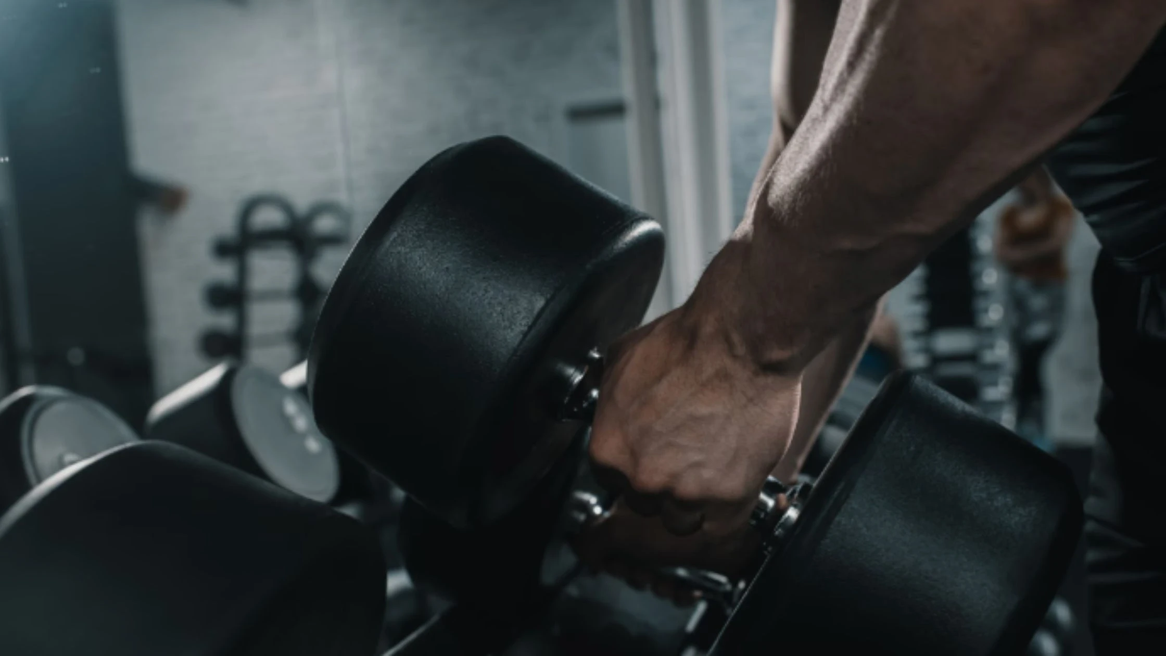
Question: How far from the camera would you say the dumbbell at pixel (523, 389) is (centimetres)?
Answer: 67.4

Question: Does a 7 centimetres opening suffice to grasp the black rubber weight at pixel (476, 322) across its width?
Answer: No.

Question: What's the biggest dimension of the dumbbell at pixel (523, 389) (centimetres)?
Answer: 36.9

